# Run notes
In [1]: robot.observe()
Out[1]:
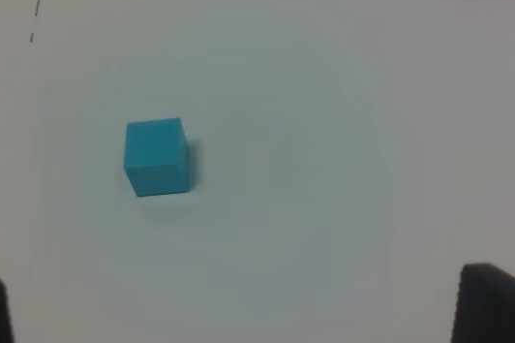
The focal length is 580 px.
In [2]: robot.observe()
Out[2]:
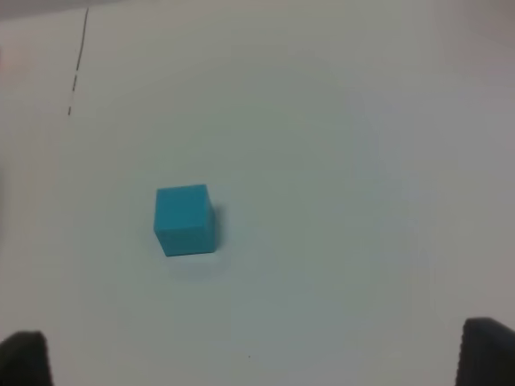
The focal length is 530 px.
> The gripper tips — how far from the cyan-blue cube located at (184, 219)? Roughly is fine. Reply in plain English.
I estimate 29 cm.
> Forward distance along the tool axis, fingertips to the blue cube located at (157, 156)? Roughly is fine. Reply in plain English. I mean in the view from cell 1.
Something like 27 cm.
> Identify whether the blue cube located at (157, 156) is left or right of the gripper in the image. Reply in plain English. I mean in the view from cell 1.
Left, no doubt.
